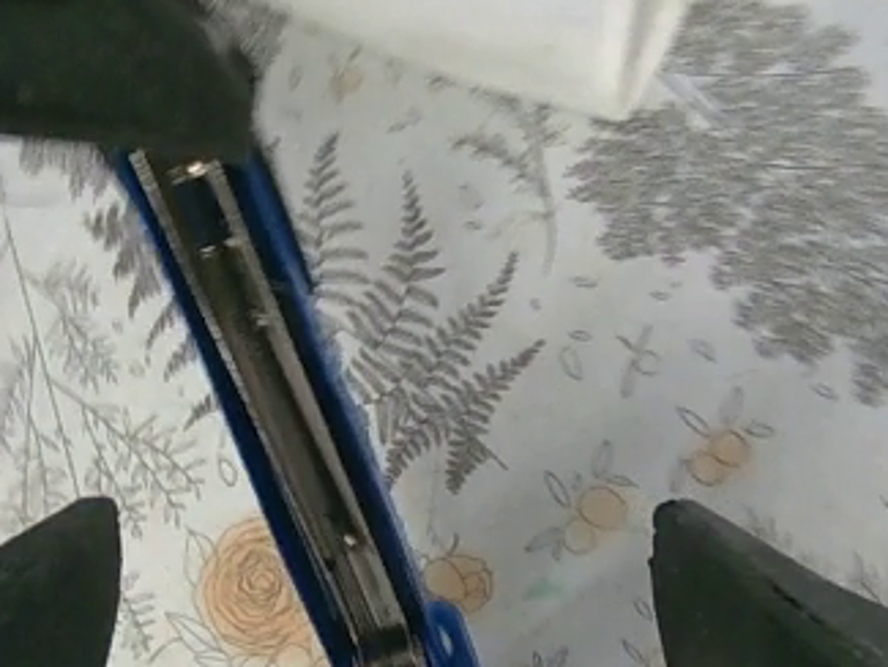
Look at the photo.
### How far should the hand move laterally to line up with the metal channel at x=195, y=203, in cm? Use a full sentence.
The lateral shift required before the jaws line up with the metal channel at x=195, y=203 is 3 centimeters left.

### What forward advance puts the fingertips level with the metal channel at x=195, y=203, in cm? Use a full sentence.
The approach-axis offset between the TCP and the metal channel at x=195, y=203 is 6 centimeters.

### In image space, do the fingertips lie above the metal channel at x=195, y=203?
No.

